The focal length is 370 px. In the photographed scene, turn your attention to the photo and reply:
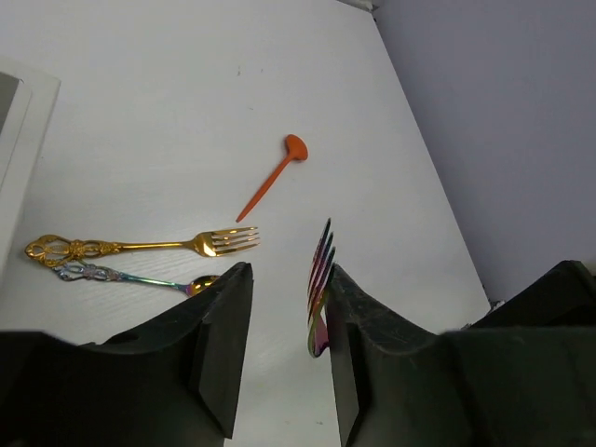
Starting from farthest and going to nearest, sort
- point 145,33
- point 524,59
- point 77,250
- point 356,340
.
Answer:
point 524,59 > point 145,33 > point 77,250 > point 356,340

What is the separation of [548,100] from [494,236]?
0.285 metres

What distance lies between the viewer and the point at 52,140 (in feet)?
1.006

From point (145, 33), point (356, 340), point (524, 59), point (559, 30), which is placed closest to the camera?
point (356, 340)

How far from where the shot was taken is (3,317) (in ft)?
0.829

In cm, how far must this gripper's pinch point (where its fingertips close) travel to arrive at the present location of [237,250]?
25.7

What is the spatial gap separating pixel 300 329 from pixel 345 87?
1.433 ft

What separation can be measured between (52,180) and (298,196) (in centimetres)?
27.5

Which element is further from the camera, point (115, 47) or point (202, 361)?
point (115, 47)

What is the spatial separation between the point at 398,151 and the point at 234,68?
360 millimetres

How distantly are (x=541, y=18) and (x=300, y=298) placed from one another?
68.0cm

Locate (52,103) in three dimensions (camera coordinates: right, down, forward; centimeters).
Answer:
(-13.4, -6.7, 19.4)

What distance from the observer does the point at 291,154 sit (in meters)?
0.483

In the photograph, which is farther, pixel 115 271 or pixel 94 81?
pixel 94 81

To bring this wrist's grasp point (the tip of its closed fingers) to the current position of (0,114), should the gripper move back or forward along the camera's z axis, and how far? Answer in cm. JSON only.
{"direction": "forward", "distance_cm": 3.5}

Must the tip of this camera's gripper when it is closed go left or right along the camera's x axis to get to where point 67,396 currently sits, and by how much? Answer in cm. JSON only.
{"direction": "left", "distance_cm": 2.0}

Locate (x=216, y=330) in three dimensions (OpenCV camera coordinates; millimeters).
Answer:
(-21, 25, 92)

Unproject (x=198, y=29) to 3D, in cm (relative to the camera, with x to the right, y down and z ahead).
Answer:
(-12.9, -25.2, 45.6)

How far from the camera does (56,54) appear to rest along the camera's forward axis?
13.00 inches

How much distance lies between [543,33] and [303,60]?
1.496 ft

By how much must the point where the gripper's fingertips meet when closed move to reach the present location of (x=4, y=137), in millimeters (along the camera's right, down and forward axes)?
(-137, -60, 24)

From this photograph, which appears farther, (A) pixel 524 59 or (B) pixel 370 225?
(A) pixel 524 59

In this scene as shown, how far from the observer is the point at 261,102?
490mm

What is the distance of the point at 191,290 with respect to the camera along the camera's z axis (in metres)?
0.345

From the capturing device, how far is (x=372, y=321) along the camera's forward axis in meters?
0.085

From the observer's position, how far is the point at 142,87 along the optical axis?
378 mm

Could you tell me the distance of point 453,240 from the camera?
74.4 cm
